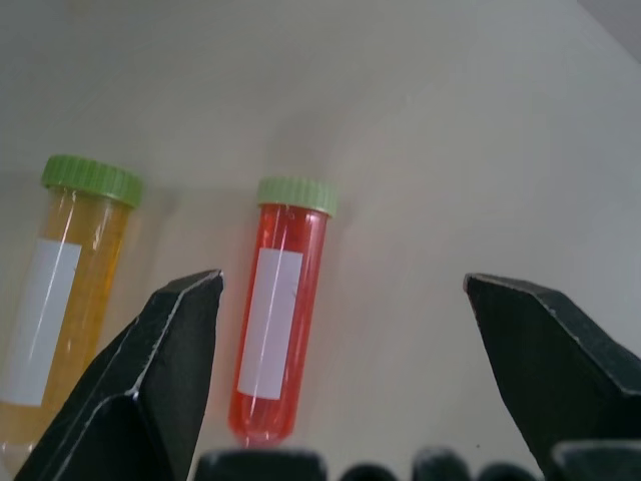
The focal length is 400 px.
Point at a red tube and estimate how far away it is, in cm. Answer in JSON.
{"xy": [270, 363], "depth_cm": 16.4}
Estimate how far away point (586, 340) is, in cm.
6.4
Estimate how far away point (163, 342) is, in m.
0.065
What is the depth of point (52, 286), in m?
0.148
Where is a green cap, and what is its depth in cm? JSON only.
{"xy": [76, 172], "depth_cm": 15.4}
